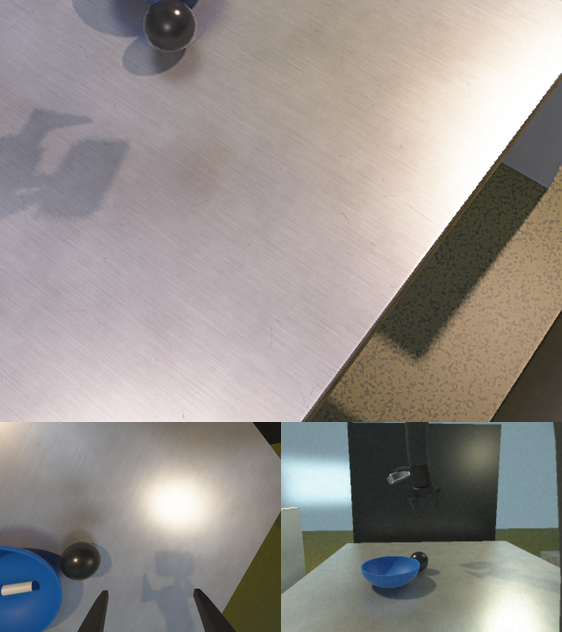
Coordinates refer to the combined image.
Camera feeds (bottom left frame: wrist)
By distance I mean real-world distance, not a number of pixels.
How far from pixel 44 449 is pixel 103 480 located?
0.08 metres

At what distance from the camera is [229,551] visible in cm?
39.3

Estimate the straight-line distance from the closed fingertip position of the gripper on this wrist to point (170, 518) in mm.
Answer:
203

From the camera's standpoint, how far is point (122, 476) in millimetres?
255

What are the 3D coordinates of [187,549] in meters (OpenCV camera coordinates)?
(0.099, 0.047, 0.342)

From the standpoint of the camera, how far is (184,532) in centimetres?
32.8

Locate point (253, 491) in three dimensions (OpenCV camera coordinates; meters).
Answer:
(0.258, -0.083, 0.371)

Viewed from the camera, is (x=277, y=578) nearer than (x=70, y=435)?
No

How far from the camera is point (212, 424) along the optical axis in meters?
0.29

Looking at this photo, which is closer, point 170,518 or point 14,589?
point 14,589

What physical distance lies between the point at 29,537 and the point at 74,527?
0.06m

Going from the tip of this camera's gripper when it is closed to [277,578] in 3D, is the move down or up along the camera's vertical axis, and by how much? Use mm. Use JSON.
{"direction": "down", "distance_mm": 524}

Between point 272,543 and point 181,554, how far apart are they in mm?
1734

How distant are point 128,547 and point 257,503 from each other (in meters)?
0.33

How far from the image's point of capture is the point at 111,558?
11.15 inches

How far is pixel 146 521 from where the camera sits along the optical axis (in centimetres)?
29.0

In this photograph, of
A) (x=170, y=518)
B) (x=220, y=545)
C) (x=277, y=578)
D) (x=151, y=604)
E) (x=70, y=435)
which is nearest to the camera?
(x=70, y=435)

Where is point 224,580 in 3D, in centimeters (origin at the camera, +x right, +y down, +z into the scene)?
(21.4, 13.7, 41.4)

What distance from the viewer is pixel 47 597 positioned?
0.24 metres

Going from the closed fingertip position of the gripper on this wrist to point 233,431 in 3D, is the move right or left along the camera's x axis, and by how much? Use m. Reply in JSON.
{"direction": "right", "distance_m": 0.170}

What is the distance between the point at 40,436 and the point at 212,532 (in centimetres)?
34.9

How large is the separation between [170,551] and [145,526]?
8.1 centimetres

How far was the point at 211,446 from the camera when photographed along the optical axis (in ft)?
0.99

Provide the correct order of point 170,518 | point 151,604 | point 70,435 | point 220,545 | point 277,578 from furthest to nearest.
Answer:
point 277,578, point 220,545, point 151,604, point 170,518, point 70,435

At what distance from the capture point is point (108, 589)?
0.974 ft

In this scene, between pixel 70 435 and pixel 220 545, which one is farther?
pixel 220 545

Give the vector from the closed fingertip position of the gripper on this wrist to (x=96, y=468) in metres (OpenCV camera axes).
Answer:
(-0.073, -0.136, 0.115)
